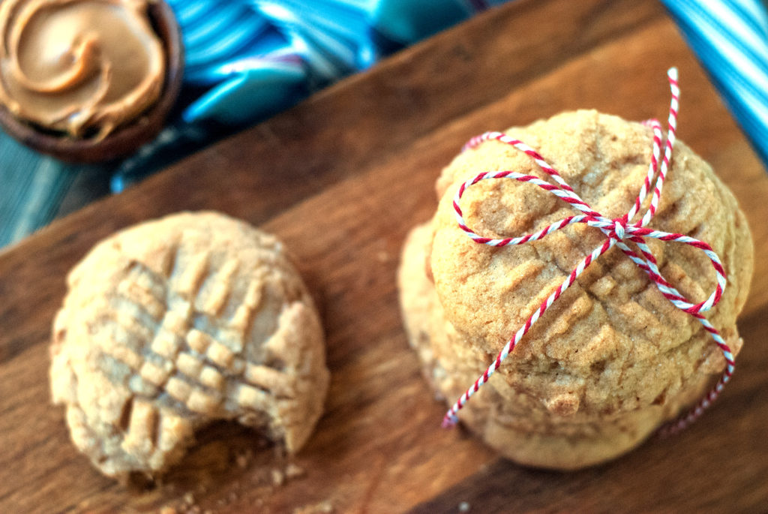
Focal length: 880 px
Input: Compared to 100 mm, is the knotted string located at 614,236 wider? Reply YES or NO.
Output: NO.
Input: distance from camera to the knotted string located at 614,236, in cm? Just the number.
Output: 18.0
